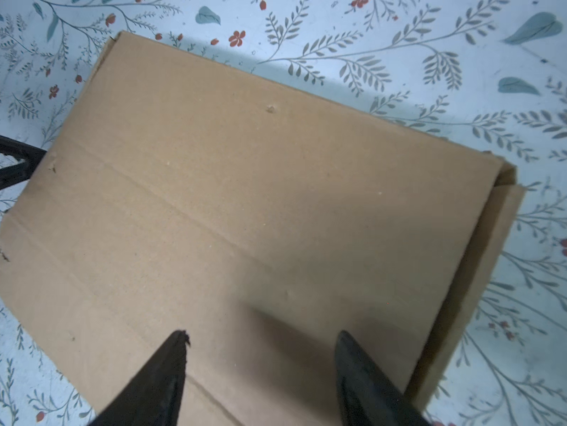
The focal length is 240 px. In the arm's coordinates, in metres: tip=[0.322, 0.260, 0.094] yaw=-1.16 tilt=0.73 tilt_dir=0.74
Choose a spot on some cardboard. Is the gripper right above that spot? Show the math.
Cardboard: pixel (224, 207)
Going straight down, the gripper lands at: (273, 326)
Error right in the picture ≈ -0.028 m
Error up in the picture ≈ 0.059 m
Picture right, in the arm's axes = (cos(yaw), sin(yaw)) = (cos(-1.16), sin(-1.16)) = (0.399, -0.917)
Picture up, in the arm's axes = (-sin(yaw), cos(yaw)) = (0.917, 0.399)
Move = error right * picture right + error up * picture up = -0.028 * (0.399, -0.917) + 0.059 * (0.917, 0.399) = (0.043, 0.049) m
New position = tip + move = (0.322, 0.260) + (0.043, 0.049) = (0.365, 0.309) m
Length of the move = sqrt(0.043^2 + 0.049^2) = 0.065 m
Lined up (within 0.02 m)? 0.065 >= 0.02, so no
